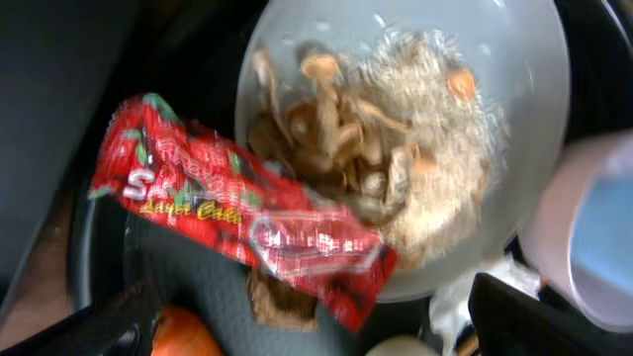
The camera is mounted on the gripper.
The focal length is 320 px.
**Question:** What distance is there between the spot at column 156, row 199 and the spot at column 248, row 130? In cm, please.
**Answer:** 5.4 cm

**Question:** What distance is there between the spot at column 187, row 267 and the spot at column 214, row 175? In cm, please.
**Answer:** 8.0 cm

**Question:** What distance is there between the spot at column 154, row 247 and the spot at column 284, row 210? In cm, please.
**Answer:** 8.2 cm

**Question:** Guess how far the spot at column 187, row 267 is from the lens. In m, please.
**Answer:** 0.162 m

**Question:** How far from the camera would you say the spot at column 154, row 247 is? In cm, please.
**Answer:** 15.5 cm

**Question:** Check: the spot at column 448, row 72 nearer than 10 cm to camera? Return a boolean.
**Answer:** false

